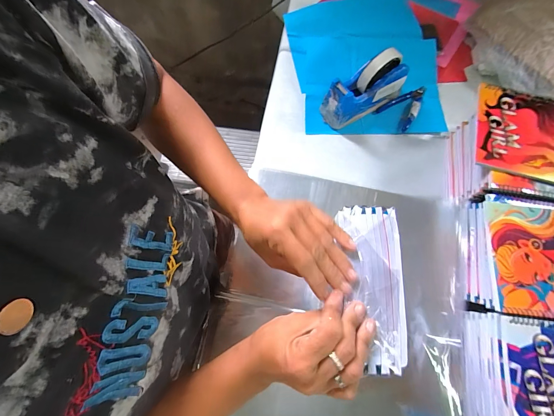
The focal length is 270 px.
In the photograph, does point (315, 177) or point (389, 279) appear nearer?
point (389, 279)

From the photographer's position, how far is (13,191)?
5.46 inches

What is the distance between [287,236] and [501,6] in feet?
2.306

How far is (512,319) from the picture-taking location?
33.7cm

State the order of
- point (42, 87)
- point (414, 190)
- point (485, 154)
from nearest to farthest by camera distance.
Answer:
point (42, 87) → point (485, 154) → point (414, 190)

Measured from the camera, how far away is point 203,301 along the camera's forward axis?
344 mm

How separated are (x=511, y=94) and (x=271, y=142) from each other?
1.323 ft

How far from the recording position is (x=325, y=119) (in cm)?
55.2

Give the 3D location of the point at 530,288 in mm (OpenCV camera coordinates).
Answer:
(326, 103, 352)

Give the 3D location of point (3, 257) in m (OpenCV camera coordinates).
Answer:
(-0.132, 0.024, 0.133)

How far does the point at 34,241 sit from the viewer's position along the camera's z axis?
14.2 cm

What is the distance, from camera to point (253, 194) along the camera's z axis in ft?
1.017

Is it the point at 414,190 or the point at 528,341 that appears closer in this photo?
the point at 528,341

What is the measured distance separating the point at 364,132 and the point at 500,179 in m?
0.236

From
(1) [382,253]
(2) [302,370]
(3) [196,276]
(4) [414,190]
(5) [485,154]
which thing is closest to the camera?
(2) [302,370]

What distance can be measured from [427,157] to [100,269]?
552 millimetres

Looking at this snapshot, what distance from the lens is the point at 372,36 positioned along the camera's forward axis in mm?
603

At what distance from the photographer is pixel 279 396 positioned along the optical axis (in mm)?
409

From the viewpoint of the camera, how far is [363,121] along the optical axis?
550 millimetres

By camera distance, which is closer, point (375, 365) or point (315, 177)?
point (375, 365)

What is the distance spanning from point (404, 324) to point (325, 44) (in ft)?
1.844

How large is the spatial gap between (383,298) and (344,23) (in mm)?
606

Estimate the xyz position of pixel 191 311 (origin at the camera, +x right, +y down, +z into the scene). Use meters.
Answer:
(-0.098, 0.118, 0.313)
